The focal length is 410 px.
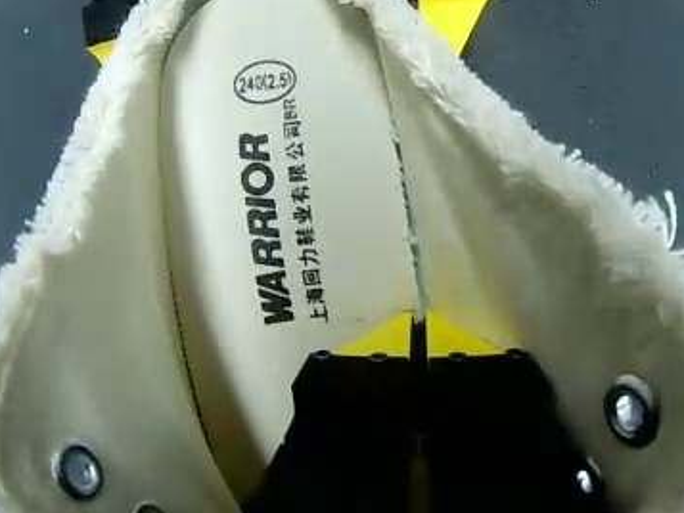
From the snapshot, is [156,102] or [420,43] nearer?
[420,43]

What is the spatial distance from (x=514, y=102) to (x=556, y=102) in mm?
15

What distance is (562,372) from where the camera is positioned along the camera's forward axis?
0.214 ft

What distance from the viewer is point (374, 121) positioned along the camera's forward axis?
0.322 feet

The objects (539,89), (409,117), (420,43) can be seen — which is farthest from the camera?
(539,89)

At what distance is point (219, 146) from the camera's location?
0.335ft

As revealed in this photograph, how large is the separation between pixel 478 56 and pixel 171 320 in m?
0.119

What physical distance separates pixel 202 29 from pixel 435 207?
0.080 m

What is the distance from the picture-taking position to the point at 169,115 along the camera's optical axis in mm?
99

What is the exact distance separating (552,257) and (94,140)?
8.8 centimetres

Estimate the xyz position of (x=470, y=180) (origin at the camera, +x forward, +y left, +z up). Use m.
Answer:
(0.074, -0.025, 0.014)

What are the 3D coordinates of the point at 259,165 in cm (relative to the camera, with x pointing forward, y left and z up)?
(10.3, 2.2, 2.3)

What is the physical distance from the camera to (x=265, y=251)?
105 mm

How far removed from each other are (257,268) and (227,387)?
1.38 inches

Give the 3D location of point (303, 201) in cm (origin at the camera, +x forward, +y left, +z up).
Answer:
(10.3, 1.0, 1.4)

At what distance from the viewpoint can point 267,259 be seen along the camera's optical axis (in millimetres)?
106

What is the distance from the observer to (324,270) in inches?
4.15

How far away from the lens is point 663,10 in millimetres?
98

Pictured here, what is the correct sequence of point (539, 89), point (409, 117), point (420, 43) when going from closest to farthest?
point (420, 43)
point (409, 117)
point (539, 89)

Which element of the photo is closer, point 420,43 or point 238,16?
point 420,43

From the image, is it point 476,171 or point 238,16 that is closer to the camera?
point 476,171

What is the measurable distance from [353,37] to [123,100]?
0.196 feet

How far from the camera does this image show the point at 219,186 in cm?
10.4
